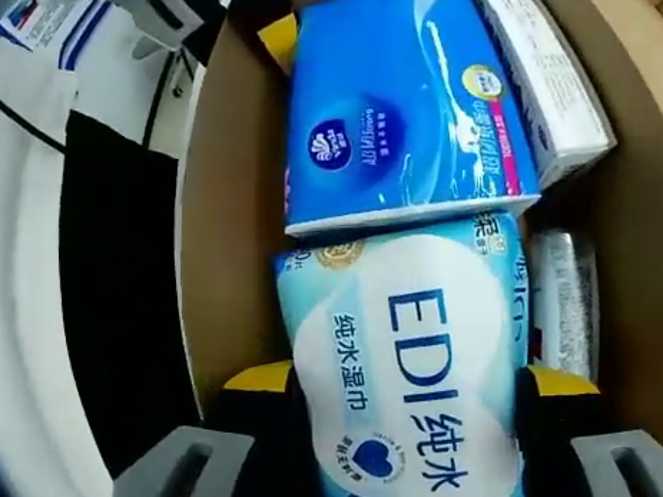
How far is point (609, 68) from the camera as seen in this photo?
56mm

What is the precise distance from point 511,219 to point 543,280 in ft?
0.120

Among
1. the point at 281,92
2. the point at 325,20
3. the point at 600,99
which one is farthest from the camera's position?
the point at 281,92

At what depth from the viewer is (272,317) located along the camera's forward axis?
127mm

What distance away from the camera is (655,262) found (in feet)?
0.180

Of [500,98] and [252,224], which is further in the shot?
[252,224]

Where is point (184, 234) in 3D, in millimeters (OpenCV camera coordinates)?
(-47, -4, 86)

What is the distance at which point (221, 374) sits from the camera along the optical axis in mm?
92

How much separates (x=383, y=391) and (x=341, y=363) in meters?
0.016

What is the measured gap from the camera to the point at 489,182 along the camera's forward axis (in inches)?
3.47

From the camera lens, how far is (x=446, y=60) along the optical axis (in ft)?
0.315

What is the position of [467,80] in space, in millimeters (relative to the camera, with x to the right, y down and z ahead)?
(48, -64, 92)

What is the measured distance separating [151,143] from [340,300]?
1871mm

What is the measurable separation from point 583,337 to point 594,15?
13.1 centimetres

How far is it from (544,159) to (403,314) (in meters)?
0.075

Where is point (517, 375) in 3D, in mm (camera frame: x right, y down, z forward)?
(58, 43, 79)

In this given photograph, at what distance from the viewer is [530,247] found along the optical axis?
112 mm

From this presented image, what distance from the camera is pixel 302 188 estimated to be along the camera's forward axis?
0.361 ft

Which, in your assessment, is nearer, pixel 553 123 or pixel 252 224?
pixel 553 123

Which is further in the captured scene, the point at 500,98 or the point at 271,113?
the point at 271,113

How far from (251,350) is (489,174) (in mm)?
107

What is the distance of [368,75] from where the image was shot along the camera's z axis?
10.5cm

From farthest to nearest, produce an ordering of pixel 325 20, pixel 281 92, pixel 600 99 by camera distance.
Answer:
pixel 281 92 > pixel 325 20 > pixel 600 99
